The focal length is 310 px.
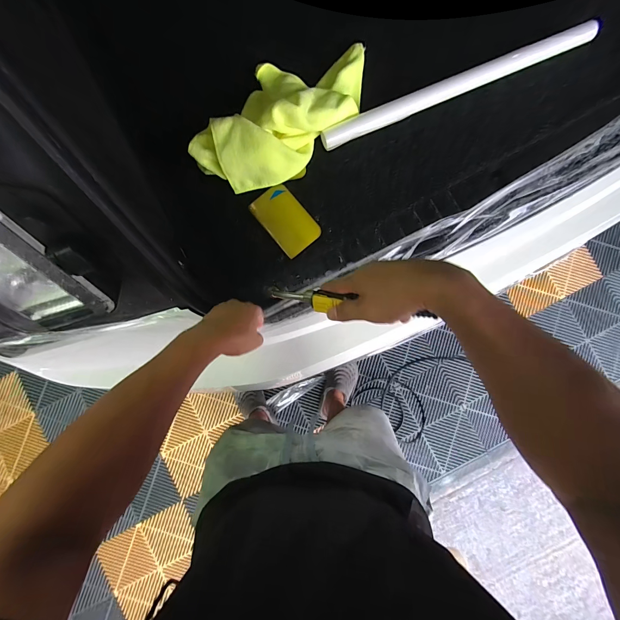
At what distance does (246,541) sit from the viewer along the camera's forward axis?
0.293 meters

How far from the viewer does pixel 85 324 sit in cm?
45.1

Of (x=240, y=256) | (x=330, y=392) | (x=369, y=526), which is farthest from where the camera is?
(x=330, y=392)

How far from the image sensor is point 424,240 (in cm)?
50.3

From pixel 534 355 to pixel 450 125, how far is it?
0.479 metres

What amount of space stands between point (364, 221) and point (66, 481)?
0.501 m

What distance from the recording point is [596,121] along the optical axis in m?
0.523

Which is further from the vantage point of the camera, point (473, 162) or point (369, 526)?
point (473, 162)

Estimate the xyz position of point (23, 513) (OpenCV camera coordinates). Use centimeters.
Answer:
(-20.5, 14.6, 21.8)

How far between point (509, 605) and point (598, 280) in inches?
53.51

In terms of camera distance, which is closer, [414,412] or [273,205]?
[273,205]

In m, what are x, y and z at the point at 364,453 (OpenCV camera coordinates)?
(0.096, 0.256, 0.543)

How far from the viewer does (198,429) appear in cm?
123.1

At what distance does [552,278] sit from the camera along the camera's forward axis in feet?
4.156

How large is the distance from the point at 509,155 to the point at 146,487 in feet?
5.046

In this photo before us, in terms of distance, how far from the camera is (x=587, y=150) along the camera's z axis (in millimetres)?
527

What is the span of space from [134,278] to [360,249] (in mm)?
356

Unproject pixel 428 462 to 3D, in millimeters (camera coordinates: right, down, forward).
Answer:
(468, 601, 1203)

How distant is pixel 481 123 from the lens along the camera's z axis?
0.547m

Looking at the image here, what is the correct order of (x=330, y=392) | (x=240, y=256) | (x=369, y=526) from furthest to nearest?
(x=330, y=392) → (x=240, y=256) → (x=369, y=526)

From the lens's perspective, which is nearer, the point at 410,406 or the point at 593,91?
the point at 593,91

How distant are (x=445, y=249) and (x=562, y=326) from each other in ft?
3.677

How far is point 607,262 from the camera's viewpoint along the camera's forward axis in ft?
4.272
